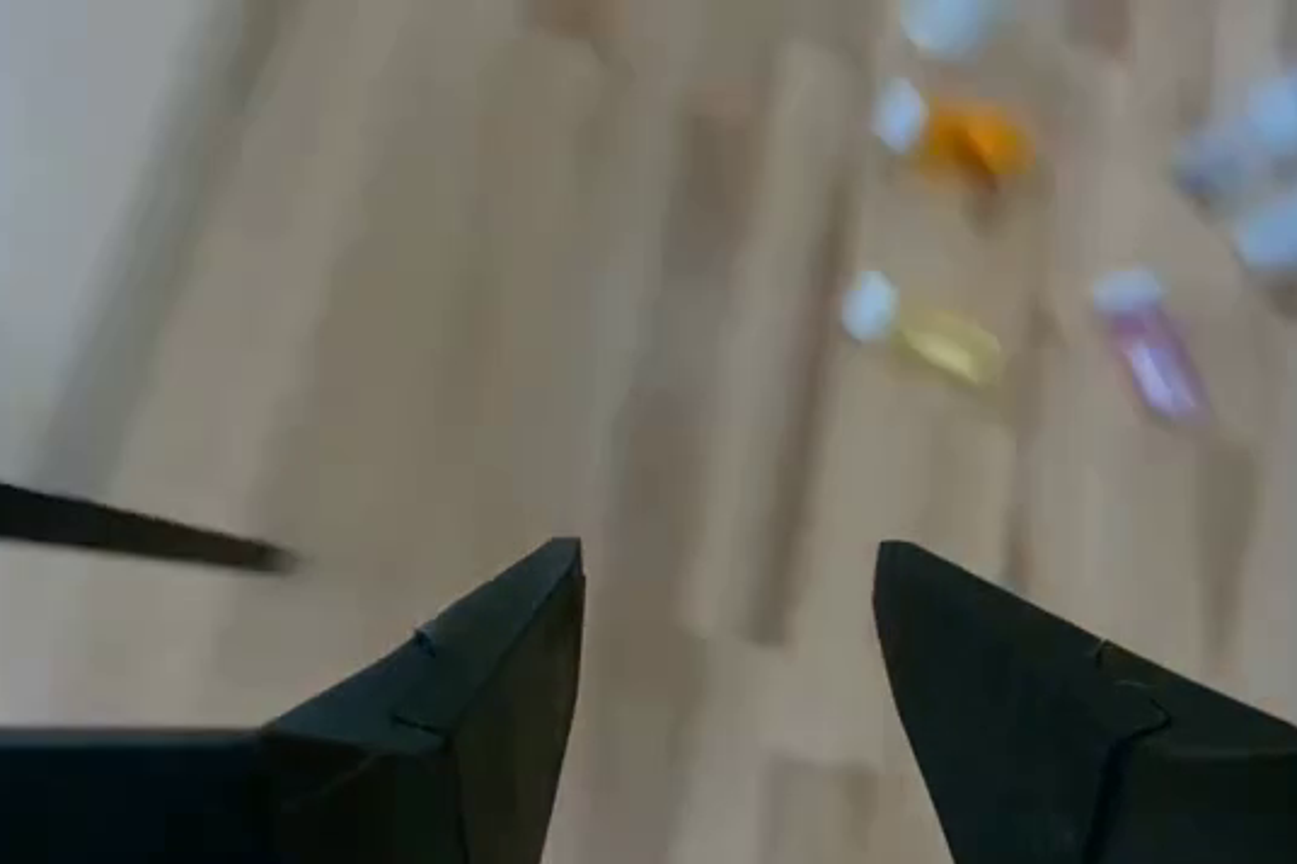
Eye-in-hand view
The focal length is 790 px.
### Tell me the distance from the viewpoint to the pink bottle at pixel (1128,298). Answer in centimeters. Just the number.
37.8

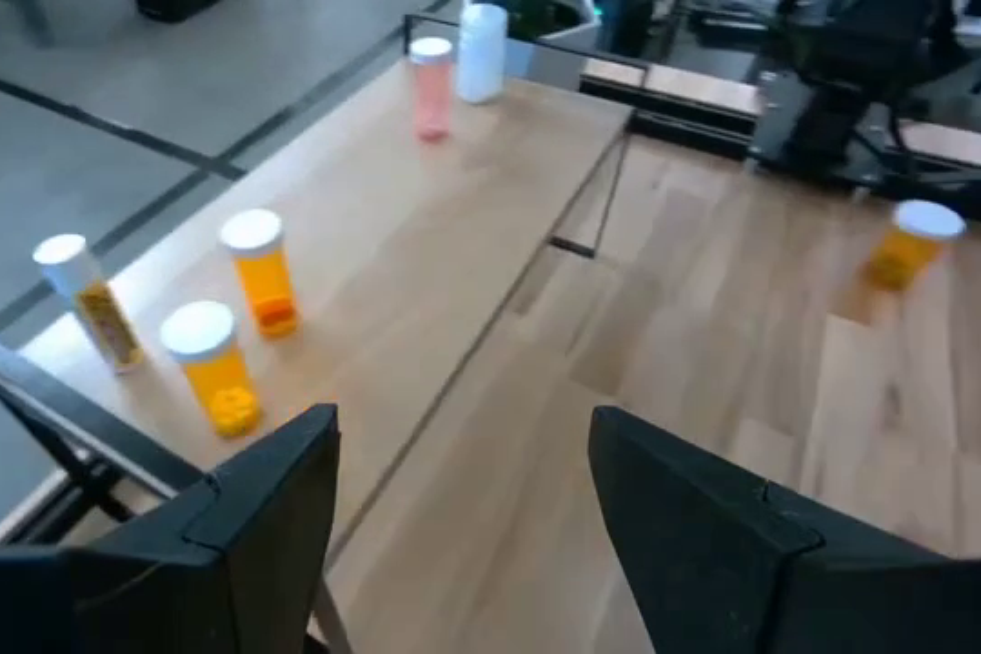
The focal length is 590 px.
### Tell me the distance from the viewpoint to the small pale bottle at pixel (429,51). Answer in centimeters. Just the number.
37.5

